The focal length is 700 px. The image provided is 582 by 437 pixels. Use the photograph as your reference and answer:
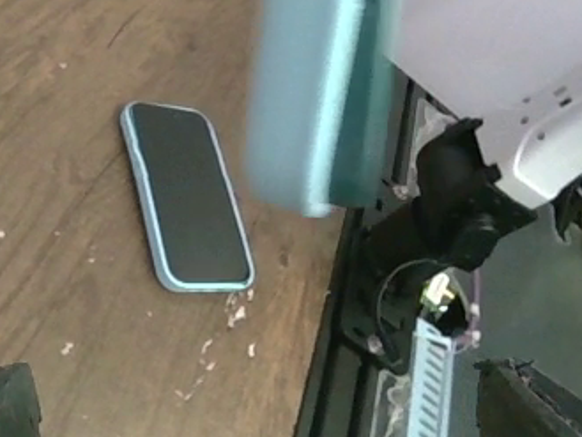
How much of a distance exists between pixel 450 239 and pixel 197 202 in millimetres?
187

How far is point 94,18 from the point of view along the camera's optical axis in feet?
1.79

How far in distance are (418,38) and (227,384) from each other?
50.5 cm

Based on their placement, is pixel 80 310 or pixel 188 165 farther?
pixel 188 165

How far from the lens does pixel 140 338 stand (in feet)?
1.41

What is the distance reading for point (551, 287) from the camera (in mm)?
776

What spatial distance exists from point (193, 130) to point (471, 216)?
0.711ft

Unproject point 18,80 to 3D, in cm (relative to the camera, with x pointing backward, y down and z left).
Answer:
(-46.7, -9.6, 19.0)

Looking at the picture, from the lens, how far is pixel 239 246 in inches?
19.79

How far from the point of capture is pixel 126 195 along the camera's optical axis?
476mm

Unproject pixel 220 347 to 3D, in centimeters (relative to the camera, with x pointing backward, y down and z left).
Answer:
(-46.3, 8.4, 4.7)

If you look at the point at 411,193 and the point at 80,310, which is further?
the point at 411,193

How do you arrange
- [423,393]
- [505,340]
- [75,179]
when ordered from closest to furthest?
[75,179]
[423,393]
[505,340]

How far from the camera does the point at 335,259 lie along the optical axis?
581 millimetres

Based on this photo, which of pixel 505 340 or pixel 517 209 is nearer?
pixel 517 209

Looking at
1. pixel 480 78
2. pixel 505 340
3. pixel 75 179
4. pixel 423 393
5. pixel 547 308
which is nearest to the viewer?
pixel 75 179

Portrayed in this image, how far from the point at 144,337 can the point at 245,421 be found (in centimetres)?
8.3

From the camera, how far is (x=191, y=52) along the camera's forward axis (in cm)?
60.3

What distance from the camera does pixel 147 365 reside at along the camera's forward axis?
16.62 inches

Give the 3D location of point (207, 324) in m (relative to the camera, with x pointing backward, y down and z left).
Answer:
(-0.467, 0.070, 0.056)

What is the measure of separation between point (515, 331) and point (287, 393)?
30.2 cm

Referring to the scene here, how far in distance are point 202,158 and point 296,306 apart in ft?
0.43

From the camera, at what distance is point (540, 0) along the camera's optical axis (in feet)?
2.44
